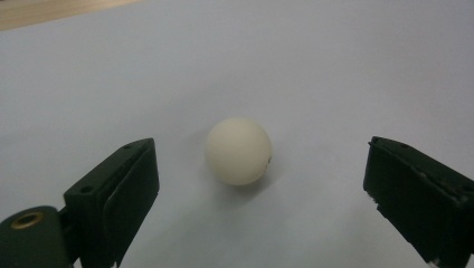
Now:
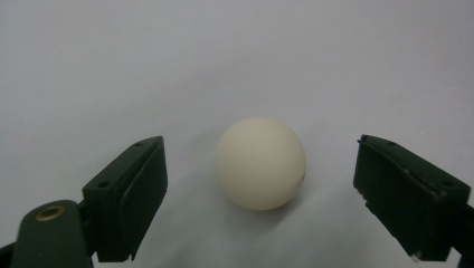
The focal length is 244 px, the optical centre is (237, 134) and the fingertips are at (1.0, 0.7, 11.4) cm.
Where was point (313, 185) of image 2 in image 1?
[282, 171]
